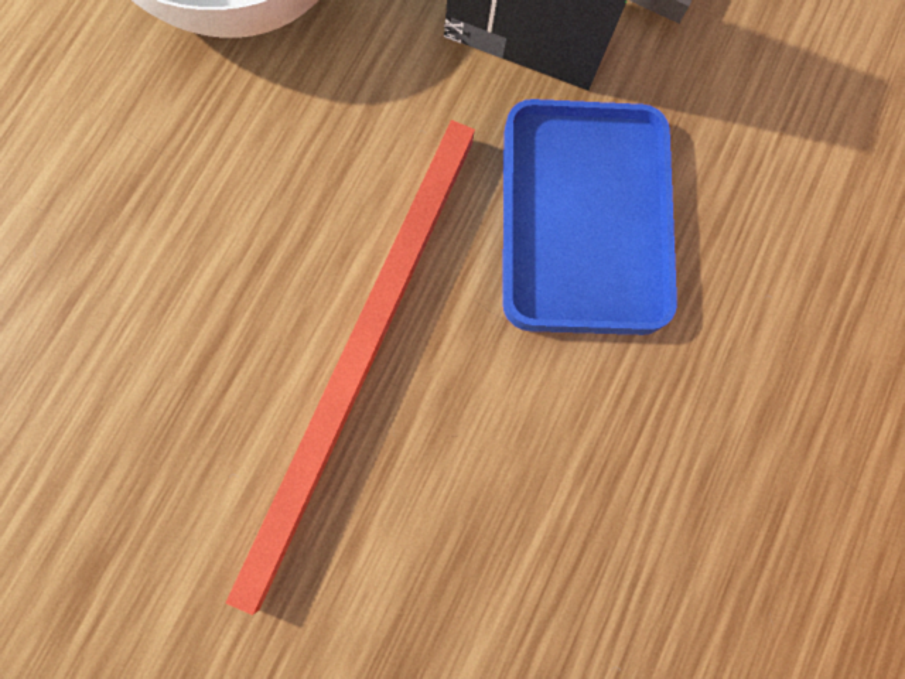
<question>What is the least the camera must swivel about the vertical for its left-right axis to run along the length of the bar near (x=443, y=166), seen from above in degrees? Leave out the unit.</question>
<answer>67</answer>
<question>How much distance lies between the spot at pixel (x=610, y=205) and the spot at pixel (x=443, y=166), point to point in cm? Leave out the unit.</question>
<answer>8.6</answer>
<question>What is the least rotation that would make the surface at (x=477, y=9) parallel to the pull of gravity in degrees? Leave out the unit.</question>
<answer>0</answer>
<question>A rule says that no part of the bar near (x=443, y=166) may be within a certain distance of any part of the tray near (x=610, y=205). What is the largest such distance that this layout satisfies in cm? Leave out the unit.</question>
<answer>1.6</answer>
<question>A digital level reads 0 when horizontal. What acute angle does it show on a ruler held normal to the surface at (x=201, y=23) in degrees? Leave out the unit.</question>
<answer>10</answer>
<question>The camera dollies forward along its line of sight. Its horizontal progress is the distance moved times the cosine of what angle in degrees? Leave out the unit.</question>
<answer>77</answer>
